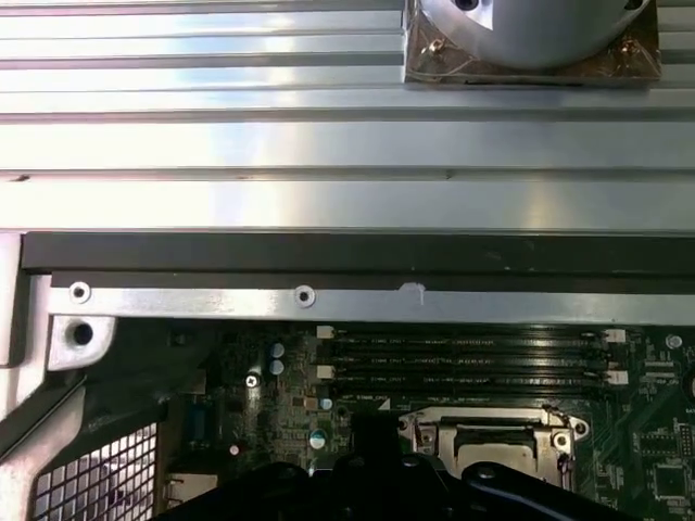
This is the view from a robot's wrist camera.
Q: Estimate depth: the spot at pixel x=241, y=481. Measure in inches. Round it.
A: 4 inches
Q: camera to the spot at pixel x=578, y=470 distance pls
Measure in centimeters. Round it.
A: 22 centimeters
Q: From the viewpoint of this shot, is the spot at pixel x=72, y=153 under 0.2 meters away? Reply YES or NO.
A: NO
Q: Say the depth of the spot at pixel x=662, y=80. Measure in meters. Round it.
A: 0.27 meters
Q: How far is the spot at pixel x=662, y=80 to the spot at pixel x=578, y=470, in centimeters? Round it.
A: 25 centimeters
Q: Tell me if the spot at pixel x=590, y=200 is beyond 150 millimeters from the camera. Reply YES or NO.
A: YES
